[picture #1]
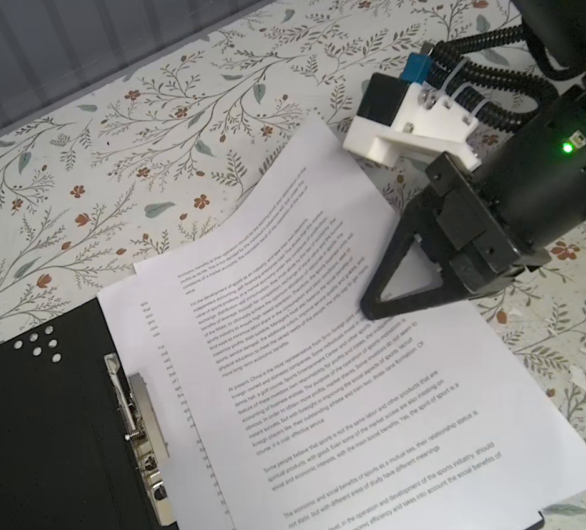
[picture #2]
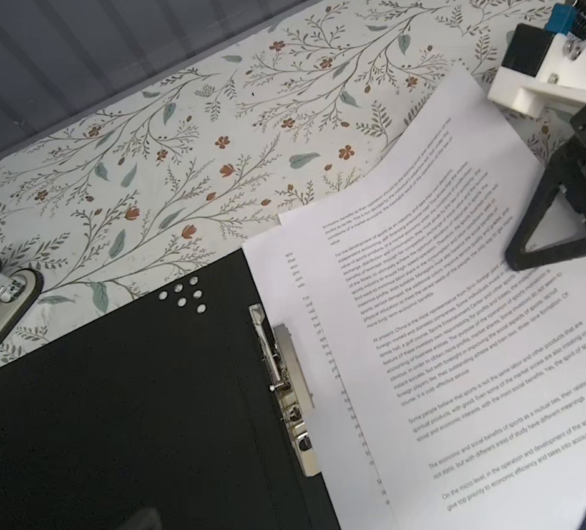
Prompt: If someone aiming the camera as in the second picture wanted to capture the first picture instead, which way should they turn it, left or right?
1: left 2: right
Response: 2: right

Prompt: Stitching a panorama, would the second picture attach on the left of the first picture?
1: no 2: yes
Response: 2: yes

